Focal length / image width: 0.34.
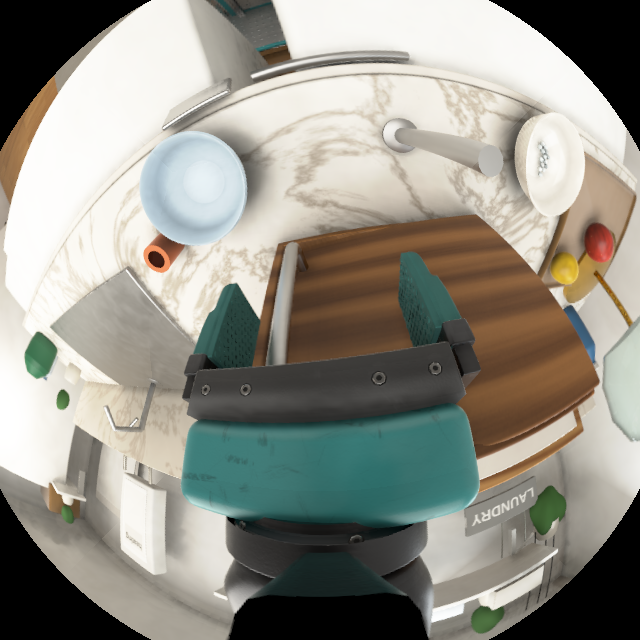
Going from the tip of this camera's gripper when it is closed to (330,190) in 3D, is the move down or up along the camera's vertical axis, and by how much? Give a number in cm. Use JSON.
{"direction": "up", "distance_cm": 13.9}

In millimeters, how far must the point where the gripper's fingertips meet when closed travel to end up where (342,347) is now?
58

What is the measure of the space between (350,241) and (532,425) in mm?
267

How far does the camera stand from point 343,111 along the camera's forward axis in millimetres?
156

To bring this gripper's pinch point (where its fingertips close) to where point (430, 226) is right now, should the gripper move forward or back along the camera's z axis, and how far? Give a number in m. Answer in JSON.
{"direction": "forward", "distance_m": 0.108}

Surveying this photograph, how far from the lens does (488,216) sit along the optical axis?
23.8 centimetres

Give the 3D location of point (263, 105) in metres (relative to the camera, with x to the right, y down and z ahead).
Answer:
(-0.060, -0.229, 0.146)

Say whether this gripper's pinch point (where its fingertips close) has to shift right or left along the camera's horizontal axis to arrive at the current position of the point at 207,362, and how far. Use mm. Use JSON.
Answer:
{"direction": "left", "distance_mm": 52}

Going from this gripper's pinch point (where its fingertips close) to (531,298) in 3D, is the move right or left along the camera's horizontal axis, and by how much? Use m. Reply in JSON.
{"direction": "right", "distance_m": 0.195}

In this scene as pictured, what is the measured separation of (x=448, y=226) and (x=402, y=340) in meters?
0.18

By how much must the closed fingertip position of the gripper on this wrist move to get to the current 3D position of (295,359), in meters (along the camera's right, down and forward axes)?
(-0.021, 0.050, 0.046)

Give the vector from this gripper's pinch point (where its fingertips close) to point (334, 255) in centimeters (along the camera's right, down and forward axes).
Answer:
(1.6, -5.9, 12.1)

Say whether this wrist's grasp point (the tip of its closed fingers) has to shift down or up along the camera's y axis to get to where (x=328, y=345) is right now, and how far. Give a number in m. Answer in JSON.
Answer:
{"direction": "down", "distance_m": 0.038}

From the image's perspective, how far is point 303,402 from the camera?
6.1 centimetres

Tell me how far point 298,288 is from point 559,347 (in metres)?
0.26

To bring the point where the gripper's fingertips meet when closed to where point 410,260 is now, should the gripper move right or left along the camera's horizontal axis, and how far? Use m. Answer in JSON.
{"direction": "right", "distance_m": 0.046}

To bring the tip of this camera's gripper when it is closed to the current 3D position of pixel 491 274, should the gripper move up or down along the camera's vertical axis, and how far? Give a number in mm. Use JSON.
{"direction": "up", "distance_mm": 27}

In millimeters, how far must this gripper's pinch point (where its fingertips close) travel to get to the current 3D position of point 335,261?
125

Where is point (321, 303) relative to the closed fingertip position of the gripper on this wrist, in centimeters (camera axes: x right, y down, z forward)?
(0.1, 0.2, 7.7)

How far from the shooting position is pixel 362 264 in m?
0.23
